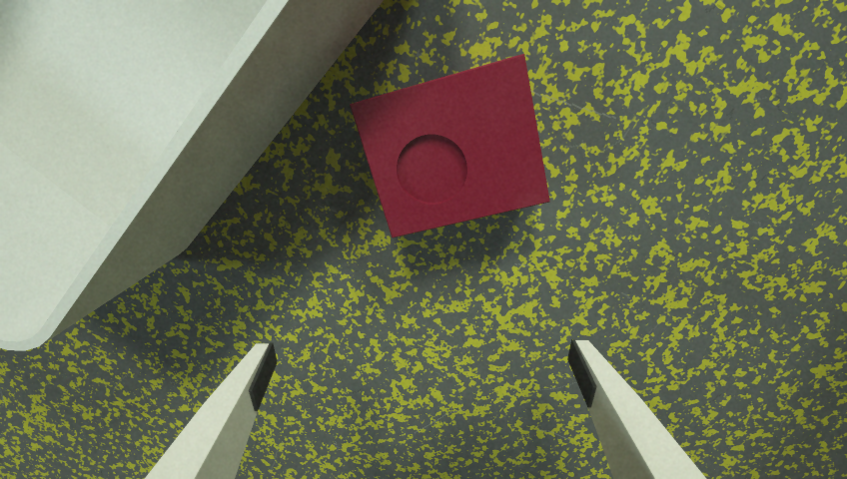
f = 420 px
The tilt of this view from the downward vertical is 22°.
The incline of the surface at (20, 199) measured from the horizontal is 90°.
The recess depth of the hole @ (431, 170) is 3 mm.
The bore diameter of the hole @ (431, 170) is 29 mm.
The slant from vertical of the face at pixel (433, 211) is 90°.
